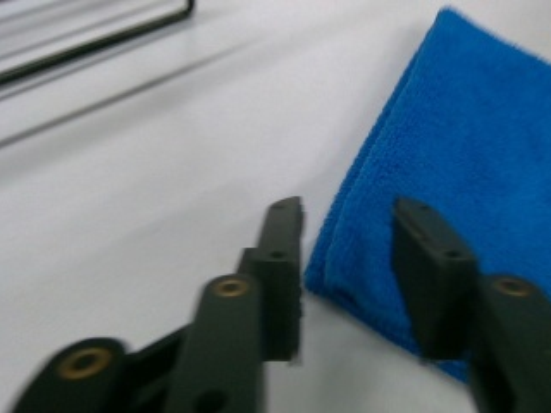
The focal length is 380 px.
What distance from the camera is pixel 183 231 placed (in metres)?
0.14

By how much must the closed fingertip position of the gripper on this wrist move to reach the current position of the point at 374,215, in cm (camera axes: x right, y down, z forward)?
(1.3, -0.4, 0.7)

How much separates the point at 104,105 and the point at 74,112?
0.01m

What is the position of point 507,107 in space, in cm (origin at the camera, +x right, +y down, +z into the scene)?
(10.2, -4.4, 15.6)

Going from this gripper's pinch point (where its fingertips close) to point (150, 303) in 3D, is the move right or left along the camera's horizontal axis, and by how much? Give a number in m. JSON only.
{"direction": "left", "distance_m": 0.060}

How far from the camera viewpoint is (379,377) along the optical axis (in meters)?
0.12

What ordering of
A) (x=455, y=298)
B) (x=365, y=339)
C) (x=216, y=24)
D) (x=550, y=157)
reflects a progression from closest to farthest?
1. (x=455, y=298)
2. (x=365, y=339)
3. (x=550, y=157)
4. (x=216, y=24)

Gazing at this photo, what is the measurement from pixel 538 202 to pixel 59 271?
170 millimetres

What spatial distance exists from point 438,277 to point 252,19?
0.496 feet

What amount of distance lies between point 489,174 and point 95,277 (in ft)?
0.48

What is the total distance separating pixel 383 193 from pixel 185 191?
7.1 centimetres

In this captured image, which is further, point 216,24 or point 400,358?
point 216,24

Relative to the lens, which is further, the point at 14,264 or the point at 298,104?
the point at 298,104

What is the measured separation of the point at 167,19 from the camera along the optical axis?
16.9 cm

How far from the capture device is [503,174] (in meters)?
0.14

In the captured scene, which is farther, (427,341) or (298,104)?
(298,104)

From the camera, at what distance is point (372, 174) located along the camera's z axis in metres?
0.13

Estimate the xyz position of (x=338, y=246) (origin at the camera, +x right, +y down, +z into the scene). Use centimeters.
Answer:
(1.9, 1.2, 11.0)

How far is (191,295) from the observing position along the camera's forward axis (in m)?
0.13

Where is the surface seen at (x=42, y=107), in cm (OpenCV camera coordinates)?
(-8.8, -3.7, 14.9)

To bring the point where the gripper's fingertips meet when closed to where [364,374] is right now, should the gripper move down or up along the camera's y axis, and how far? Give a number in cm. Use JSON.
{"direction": "down", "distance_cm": 4.8}

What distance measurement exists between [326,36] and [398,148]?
2.92 inches

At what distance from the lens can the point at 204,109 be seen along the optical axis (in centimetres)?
15.4

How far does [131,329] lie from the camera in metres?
0.12

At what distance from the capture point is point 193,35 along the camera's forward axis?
168mm

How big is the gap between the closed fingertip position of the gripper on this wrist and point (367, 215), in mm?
13

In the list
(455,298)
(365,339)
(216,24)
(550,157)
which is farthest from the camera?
(216,24)
